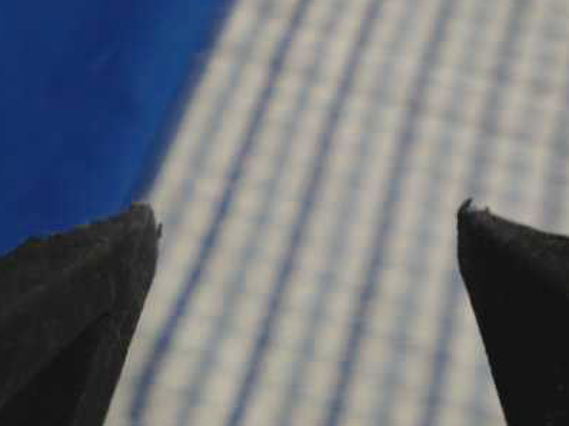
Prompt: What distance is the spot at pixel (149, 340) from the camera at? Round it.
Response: 11 in.

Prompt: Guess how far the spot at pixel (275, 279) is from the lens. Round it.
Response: 11 in.

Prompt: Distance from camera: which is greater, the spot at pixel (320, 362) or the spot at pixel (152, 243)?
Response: The spot at pixel (320, 362).

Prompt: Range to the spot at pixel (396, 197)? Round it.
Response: 12 in.

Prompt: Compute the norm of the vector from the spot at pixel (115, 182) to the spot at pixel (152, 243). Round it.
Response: 6 in.

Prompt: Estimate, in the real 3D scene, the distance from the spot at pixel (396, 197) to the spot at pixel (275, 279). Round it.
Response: 2 in.

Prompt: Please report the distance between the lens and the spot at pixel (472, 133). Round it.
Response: 13 in.

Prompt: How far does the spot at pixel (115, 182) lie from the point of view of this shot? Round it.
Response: 12 in.

